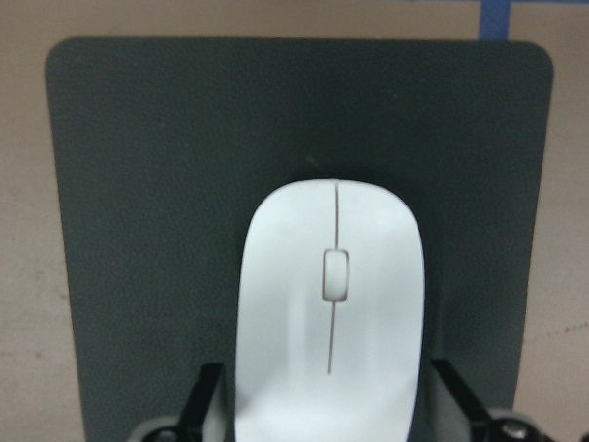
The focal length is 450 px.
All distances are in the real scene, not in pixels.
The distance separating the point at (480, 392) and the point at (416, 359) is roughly 47mm.
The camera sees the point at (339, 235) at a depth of 136mm.
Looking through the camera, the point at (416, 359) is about 144mm away.
